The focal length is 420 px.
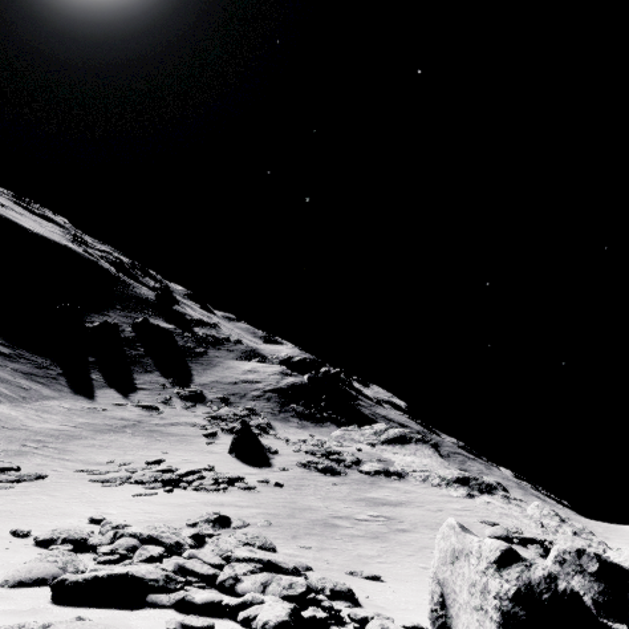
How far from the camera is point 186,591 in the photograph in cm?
762

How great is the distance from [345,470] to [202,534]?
16.4 metres

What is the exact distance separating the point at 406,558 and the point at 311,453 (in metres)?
16.5

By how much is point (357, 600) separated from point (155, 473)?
14926mm

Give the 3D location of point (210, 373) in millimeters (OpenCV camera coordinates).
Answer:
(-11626, 7141, 48995)

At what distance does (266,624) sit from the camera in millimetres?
5436

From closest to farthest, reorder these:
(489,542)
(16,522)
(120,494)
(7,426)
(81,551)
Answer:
(489,542) → (81,551) → (16,522) → (120,494) → (7,426)

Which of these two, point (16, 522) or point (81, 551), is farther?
point (16, 522)

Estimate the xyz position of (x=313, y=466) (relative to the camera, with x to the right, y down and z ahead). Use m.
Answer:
(0.03, 9.86, 26.33)

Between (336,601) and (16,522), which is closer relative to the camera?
(336,601)

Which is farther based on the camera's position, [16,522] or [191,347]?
[191,347]

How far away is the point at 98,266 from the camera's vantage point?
2995 inches

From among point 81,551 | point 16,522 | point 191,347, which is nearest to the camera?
point 81,551

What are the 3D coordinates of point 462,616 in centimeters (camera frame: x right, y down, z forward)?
(226, 464, 592)

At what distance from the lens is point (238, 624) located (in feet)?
21.6

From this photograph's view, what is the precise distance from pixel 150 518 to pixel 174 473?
22.7 ft

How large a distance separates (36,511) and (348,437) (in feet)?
89.3

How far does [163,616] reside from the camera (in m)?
6.41

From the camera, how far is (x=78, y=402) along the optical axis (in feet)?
115

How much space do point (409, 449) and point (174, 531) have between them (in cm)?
2826

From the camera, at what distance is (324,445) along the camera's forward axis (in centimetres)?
3234

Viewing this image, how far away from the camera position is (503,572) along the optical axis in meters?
5.44

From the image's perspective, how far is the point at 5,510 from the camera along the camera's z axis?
1459 cm
